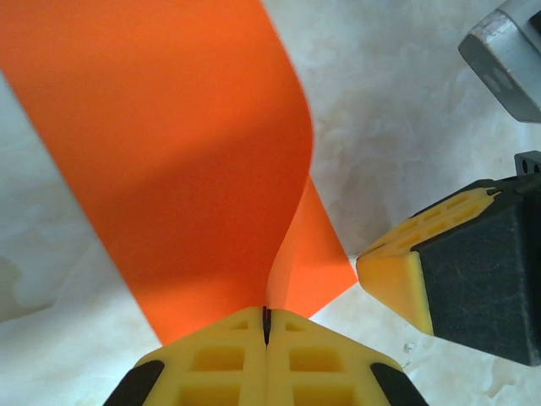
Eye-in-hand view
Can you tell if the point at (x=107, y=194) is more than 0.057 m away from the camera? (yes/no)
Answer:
yes
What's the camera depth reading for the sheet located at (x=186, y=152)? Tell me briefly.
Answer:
I'd say 0.143 m.
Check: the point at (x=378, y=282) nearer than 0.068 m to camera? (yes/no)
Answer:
no
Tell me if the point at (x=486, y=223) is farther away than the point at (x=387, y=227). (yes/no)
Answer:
no
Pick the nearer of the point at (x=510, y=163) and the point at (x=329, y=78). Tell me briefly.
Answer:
The point at (x=329, y=78) is in front.
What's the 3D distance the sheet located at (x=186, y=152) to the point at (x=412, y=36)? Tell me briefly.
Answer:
Just about 0.162 m.
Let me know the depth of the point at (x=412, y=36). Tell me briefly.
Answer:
0.205 m, roughly.
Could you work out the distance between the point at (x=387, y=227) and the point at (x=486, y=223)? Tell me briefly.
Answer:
Best guess: 0.083 m.
